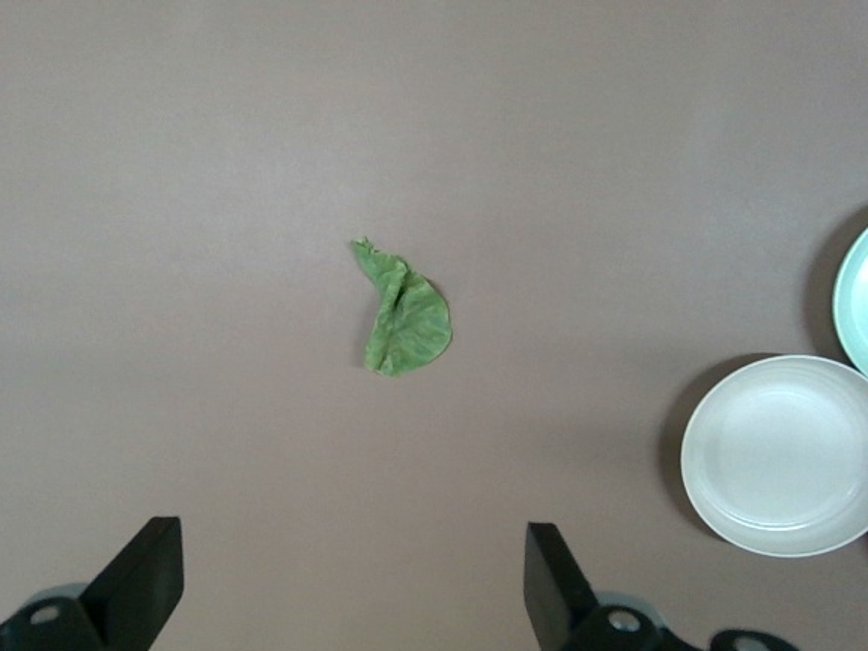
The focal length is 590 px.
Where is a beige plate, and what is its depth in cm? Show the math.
Location: (778, 453)
Edge pixels: (773, 357), (773, 557)
Span in pixels = 557 − 357 = 200 px
True span ≈ 19.7 cm
Depth = focal length × true span ÷ span in pixels = 590 × 19.7 ÷ 200 = 58.1 cm
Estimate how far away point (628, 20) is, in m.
0.55
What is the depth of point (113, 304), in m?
0.64
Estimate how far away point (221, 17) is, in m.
0.59
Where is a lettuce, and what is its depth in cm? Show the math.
Location: (406, 317)
Edge pixels: (398, 257), (411, 370)
Span in pixels = √((411 − 398)² + (370 − 257)²) = 114 px
True span ≈ 11.8 cm
Depth = focal length × true span ÷ span in pixels = 590 × 11.8 ÷ 114 = 61.1 cm
